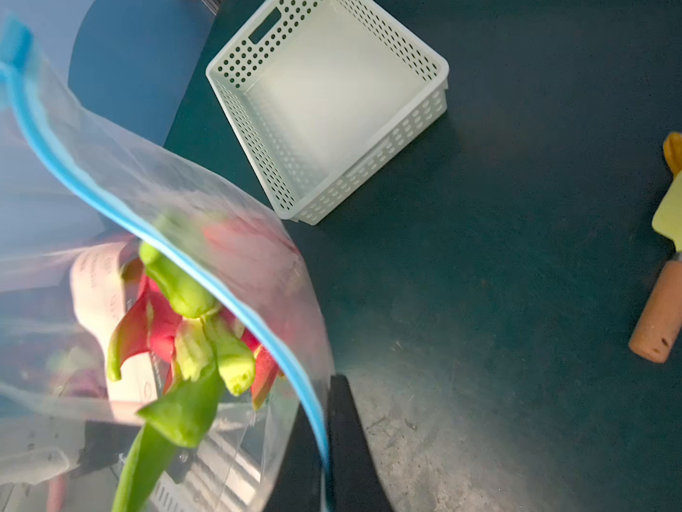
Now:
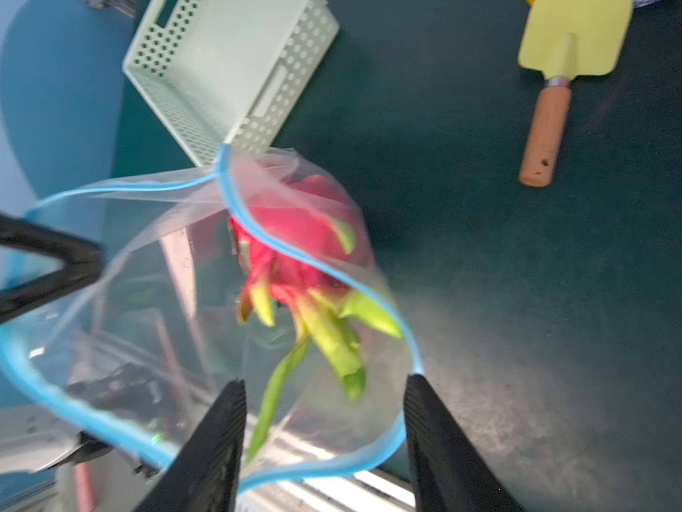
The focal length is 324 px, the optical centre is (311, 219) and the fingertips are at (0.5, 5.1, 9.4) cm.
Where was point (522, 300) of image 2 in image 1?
[604, 470]
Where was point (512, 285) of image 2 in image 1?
[595, 449]
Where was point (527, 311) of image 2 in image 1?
[607, 483]
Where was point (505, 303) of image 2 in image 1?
[583, 465]
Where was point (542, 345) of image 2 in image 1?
out of view
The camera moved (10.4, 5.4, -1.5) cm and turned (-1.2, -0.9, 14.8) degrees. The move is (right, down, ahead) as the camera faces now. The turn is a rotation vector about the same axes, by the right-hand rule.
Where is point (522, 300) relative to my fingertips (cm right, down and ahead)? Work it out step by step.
Same point in image 1: (604, 470)
Lens distortion: small
Corrected for the turn = (604, 470) rotated by (1.2, 0.9, -14.8) degrees = (663, 380)
Shift in x = 663 − 522 = 141 px
Pixels from centre = 663 − 311 = 352 px
Depth = (focal length × move right − pixels from centre × move ahead) / shift = (324 × 10.4 − 352 × (-1.5)) / 141 = (3369.6 − (-528)) / 141 = 3897.6 / 141 = 27.6 cm
Right of the camera ≈ 18.0 cm
Down from the camera ≈ 6.5 cm
Offset = (right, down, depth) − fingertips = (18.0, 6.5, 27.6) − (0.5, 5.1, 9.4) = (17.5, 1.4, 18.2) cm
Between the fingers? no
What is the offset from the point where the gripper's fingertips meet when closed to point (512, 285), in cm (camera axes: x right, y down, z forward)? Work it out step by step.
Same point in image 1: (595, 449)
Lens distortion: small
Corrected for the turn = (595, 449) rotated by (1.2, 0.9, -14.8) degrees = (650, 362)
Shift in x = 650 − 512 = 138 px
Pixels from centre = 650 − 311 = 339 px
Depth = (focal length × move right − pixels from centre × move ahead) / shift = (324 × 10.4 − 339 × (-1.5)) / 138 = (3369.6 − (-508.5)) / 138 = 3878.1 / 138 = 28.1 cm
Right of the camera ≈ 17.5 cm
Down from the camera ≈ 5.4 cm
Offset = (right, down, depth) − fingertips = (17.5, 5.4, 28.1) − (0.5, 5.1, 9.4) = (17.0, 0.3, 18.7) cm
Between the fingers? no
